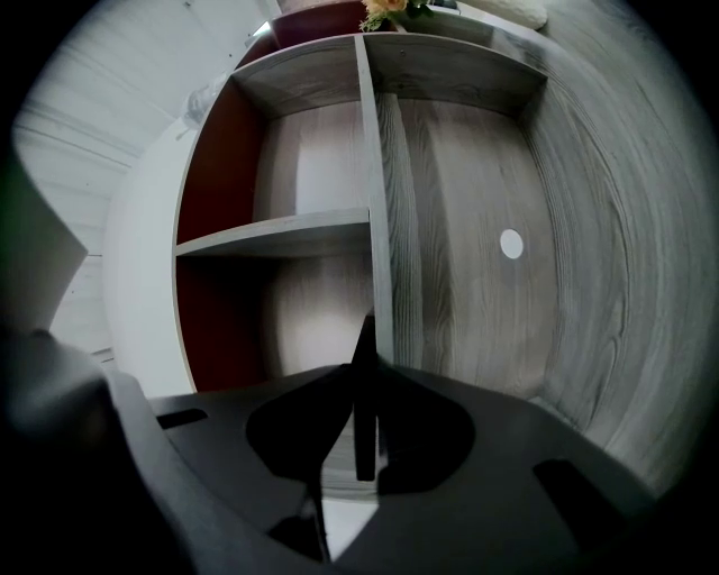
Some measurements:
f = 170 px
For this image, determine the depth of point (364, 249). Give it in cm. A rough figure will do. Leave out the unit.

21

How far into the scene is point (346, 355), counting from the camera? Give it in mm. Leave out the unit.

247

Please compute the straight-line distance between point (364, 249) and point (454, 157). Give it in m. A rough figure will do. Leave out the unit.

0.22

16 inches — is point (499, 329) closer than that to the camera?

yes

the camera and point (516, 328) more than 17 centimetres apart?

yes

